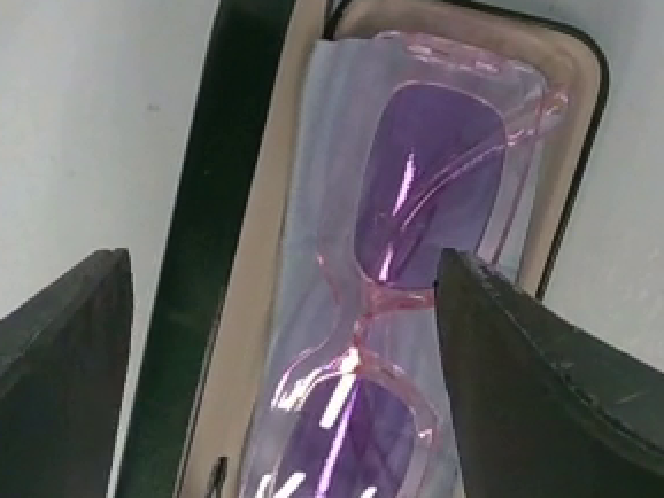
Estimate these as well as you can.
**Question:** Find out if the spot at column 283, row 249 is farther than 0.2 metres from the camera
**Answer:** Yep.

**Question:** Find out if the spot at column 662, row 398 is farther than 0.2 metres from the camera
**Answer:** Nope.

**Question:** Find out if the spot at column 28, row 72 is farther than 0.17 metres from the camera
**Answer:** Yep.

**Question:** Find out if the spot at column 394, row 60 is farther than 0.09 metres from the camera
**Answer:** Yep.

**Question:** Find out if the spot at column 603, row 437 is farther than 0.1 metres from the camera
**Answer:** Nope.

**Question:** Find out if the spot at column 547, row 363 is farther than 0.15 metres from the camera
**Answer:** Nope.

